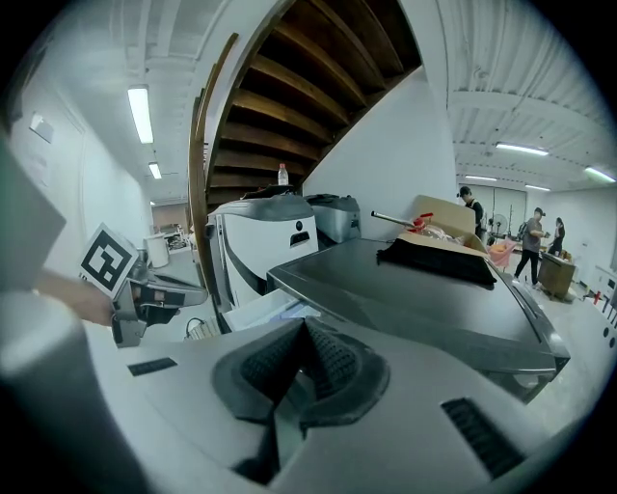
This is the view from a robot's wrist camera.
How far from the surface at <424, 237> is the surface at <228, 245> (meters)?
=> about 1.011 m
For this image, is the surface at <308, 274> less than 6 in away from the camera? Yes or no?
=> no
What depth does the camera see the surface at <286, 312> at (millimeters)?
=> about 296 mm
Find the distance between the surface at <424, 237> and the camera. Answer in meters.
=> about 0.637 m
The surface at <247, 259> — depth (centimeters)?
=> about 65.2 cm
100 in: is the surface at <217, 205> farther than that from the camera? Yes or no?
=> no
